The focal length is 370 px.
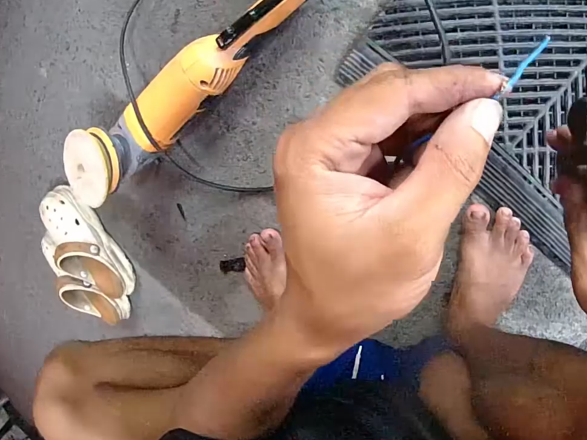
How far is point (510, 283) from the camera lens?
15.45 inches

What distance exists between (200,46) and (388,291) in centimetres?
36.8

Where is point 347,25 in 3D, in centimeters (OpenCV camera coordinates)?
(5.2, -21.4, 37.0)

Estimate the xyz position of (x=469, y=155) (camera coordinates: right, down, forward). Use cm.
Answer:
(5.5, -2.0, 10.8)

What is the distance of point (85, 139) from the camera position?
0.404 m

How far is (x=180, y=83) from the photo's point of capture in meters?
0.395

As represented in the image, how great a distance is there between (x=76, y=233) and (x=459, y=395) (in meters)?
0.665

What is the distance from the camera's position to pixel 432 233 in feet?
0.375

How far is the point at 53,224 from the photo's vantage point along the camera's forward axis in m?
0.633

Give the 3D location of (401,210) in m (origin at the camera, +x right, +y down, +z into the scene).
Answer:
(0.034, -0.003, 0.114)

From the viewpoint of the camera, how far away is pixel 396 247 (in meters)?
0.115

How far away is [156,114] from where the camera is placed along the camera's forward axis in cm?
42.1

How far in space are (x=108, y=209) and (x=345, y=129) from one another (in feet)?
2.190

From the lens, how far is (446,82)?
105 mm

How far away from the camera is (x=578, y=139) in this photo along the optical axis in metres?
0.304
